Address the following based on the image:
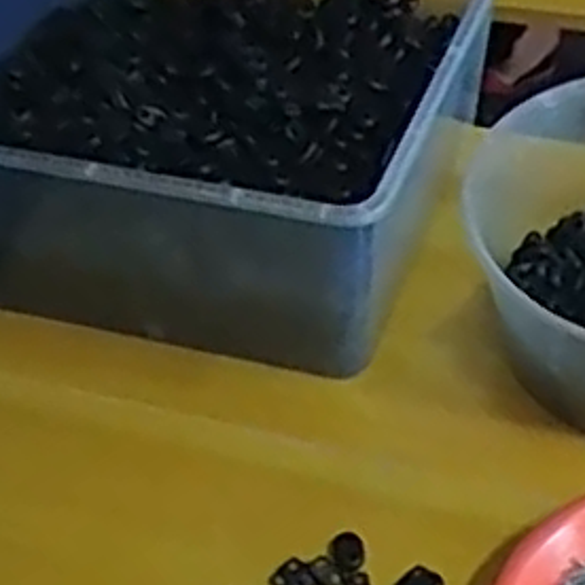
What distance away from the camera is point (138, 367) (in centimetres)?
69.4

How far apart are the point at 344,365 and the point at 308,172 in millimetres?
115

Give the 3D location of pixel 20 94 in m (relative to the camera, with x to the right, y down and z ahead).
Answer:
(-0.155, -0.113, 0.745)

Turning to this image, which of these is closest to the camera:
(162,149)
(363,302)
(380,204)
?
(380,204)

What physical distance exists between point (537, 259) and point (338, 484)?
18.8 cm

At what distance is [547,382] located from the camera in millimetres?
665

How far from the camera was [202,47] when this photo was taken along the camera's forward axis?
2.667 ft

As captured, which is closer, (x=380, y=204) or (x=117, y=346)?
(x=380, y=204)

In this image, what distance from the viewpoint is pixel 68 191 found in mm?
636

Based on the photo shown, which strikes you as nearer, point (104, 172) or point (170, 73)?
point (104, 172)

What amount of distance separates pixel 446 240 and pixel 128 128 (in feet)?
0.664

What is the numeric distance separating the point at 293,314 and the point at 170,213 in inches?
3.76

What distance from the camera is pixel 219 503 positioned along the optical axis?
624 millimetres

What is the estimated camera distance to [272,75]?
80.1cm

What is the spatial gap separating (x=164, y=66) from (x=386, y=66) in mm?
136

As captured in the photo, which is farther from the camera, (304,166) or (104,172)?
(304,166)

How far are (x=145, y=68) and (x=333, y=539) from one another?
321 mm

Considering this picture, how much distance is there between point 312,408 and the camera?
0.700 meters

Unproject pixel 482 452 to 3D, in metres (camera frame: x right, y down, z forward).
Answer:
(0.102, 0.086, 0.672)

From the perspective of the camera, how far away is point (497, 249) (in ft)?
2.468

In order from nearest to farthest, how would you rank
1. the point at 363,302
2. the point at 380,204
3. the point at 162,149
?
the point at 380,204 < the point at 363,302 < the point at 162,149

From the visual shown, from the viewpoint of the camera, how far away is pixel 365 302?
66.9 cm

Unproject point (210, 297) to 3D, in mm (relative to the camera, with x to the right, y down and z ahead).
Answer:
(-44, 3, 687)
